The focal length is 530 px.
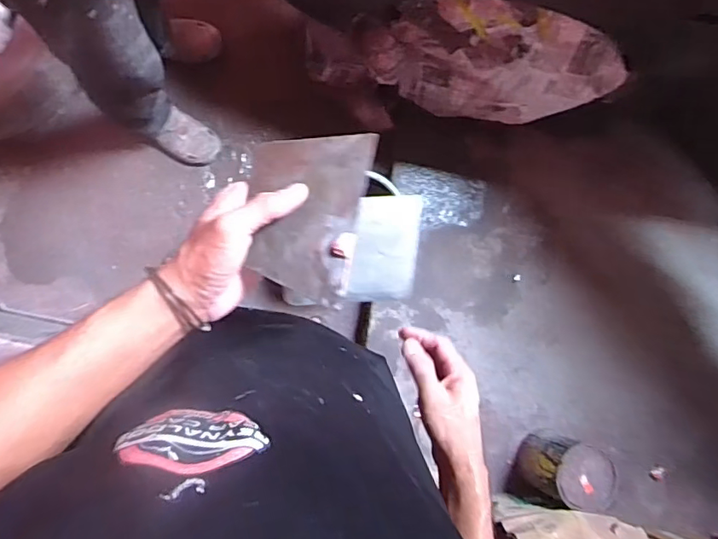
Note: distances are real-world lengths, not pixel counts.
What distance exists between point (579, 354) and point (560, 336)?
0.064m

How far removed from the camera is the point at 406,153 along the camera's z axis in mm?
1584

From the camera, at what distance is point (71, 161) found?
1.371m

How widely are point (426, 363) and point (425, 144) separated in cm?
110.3

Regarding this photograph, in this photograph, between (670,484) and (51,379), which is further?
(670,484)

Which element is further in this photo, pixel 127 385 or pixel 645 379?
pixel 645 379

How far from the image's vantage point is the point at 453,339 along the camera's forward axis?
53.47 inches

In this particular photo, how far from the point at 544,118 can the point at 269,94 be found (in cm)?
77.2

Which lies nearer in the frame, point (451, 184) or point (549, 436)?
point (549, 436)

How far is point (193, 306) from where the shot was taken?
0.424 meters

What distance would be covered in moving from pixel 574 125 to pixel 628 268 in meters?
0.387

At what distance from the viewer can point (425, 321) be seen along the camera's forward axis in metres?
1.349

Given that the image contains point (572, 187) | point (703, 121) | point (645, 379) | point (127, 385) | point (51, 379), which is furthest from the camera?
point (572, 187)

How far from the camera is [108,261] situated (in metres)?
1.379

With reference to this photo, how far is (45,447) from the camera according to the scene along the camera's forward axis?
0.365 metres

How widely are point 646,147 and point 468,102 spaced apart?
43.8cm

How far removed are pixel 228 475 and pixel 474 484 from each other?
0.311 meters

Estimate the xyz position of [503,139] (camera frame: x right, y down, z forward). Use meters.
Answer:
(0.402, -0.361, 1.482)

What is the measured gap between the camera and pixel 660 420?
4.275ft

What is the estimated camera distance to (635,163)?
132.9cm

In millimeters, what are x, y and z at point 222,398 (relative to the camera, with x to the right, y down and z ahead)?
(-97, 91, 377)

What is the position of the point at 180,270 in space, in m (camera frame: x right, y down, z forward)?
(-0.137, 0.001, 0.410)

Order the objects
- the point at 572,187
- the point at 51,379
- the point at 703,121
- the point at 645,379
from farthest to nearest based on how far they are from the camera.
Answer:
the point at 572,187, the point at 645,379, the point at 703,121, the point at 51,379
